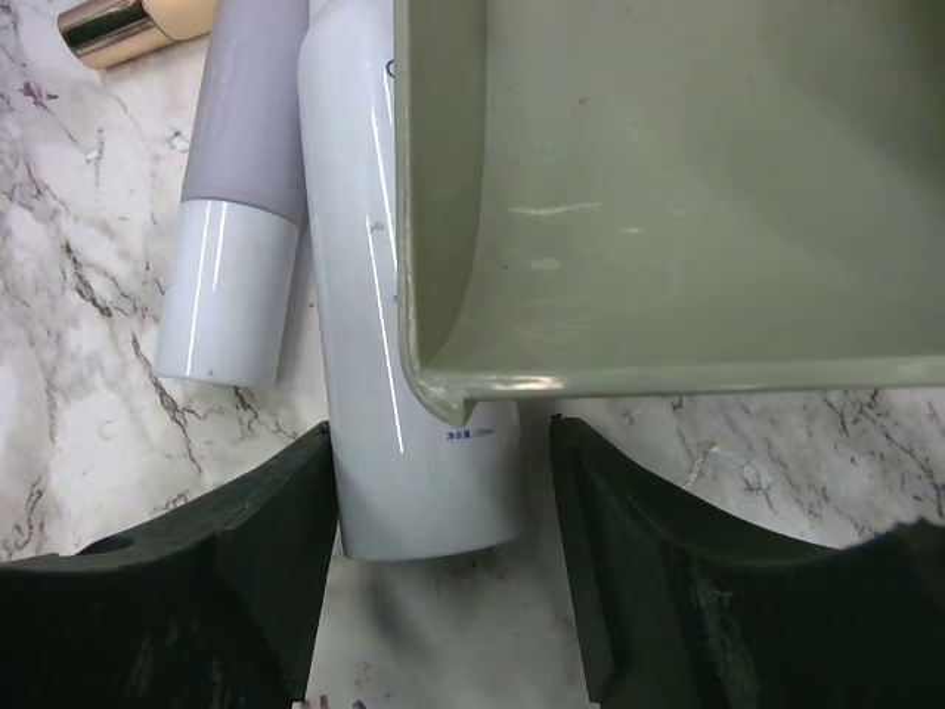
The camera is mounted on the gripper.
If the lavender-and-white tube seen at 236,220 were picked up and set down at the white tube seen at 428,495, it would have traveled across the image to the right.
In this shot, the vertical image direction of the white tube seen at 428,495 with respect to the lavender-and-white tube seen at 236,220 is down.
